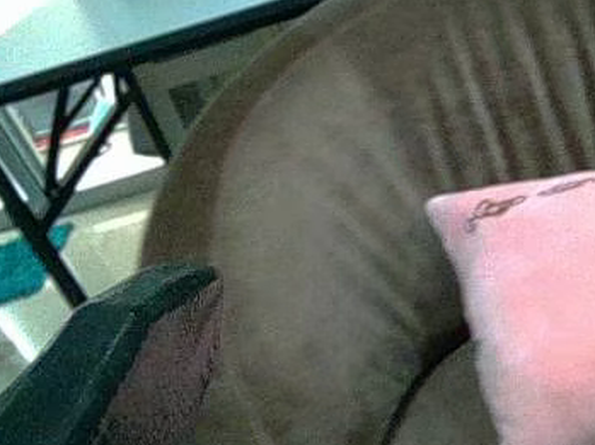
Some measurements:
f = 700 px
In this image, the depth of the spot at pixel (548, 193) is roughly 57.2 centimeters.
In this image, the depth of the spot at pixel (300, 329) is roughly 57.1 centimeters.
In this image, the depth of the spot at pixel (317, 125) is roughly 63.5 centimeters.
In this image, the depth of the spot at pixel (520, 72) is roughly 65.2 centimeters.
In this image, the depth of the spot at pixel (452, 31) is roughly 66.1 centimeters.
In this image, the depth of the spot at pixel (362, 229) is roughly 63.3 centimeters.
